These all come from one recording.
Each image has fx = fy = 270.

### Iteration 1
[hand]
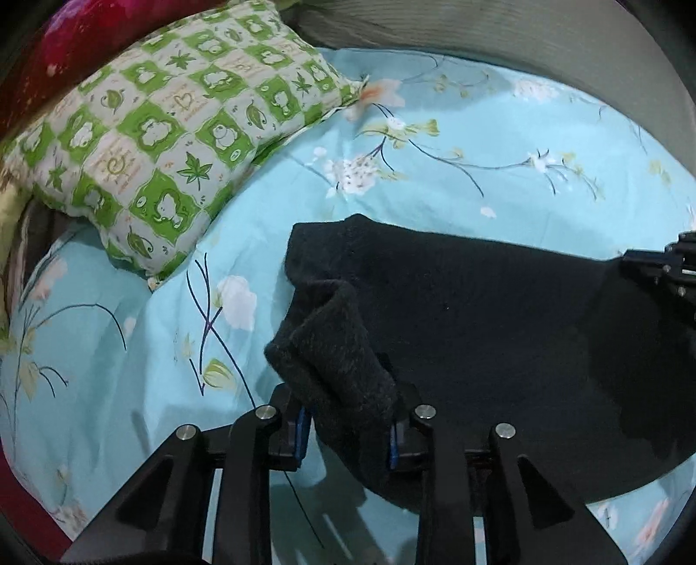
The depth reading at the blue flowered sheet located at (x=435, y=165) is 23.3 centimetres.
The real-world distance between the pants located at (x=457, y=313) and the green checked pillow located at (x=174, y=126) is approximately 28.0 centimetres.
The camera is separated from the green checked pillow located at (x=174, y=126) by 17.2 centimetres.

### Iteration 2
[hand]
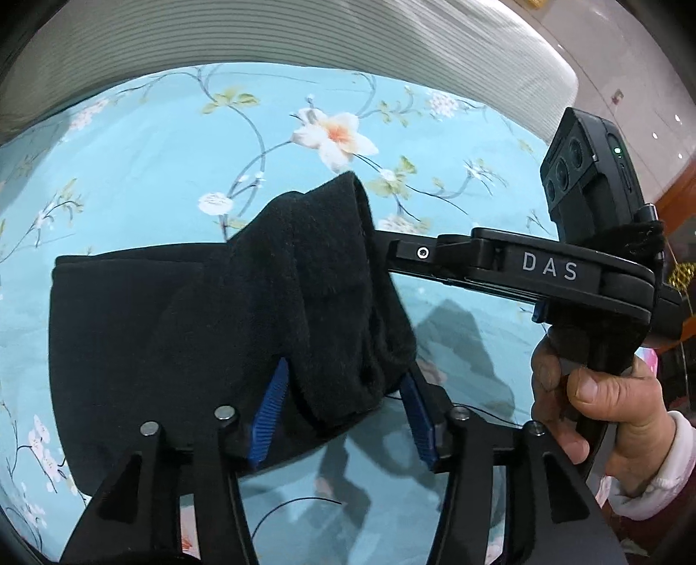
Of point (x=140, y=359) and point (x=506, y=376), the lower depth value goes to point (x=140, y=359).
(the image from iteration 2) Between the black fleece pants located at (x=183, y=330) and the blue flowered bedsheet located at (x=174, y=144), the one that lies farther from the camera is the blue flowered bedsheet.

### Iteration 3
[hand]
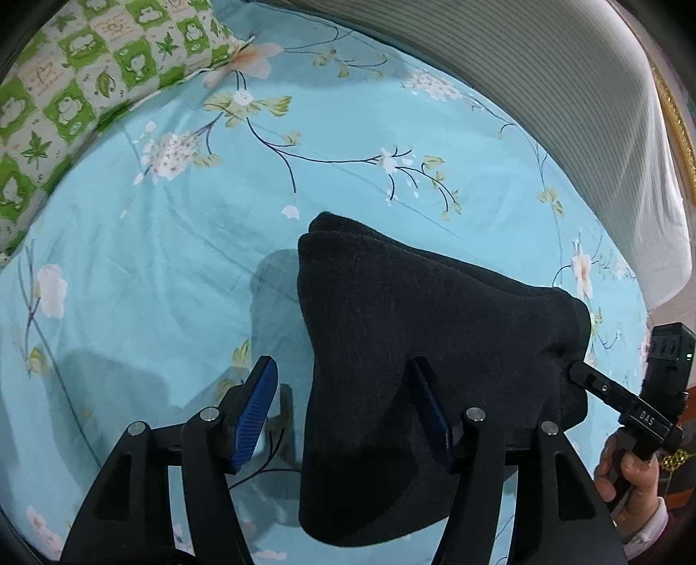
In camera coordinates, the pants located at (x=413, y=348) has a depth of 12.0 centimetres.
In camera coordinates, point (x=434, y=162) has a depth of 25.5 centimetres.
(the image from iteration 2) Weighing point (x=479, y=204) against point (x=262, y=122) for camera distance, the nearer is point (x=262, y=122).
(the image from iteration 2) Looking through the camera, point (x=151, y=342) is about 14.4 centimetres away.
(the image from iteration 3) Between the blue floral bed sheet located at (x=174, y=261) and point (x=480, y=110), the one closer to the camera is the blue floral bed sheet located at (x=174, y=261).
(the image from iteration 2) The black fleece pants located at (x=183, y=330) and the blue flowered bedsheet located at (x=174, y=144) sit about 21.4 centimetres from each other.
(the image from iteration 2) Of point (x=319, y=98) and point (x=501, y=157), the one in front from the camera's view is point (x=319, y=98).
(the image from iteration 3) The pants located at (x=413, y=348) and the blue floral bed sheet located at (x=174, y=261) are 14.8 centimetres apart.
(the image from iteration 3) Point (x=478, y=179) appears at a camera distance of 26.3 centimetres.
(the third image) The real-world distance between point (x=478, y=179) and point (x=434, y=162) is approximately 5.8 centimetres.
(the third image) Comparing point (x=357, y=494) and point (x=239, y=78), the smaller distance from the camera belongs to point (x=357, y=494).
